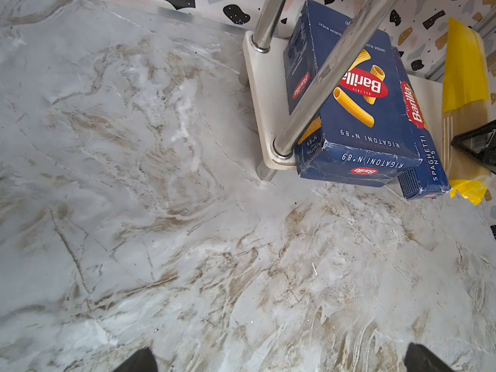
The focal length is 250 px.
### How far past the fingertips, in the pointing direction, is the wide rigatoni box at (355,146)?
20.9cm

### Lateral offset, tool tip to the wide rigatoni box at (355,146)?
right: 7.8cm

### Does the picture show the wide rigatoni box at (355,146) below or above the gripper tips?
above

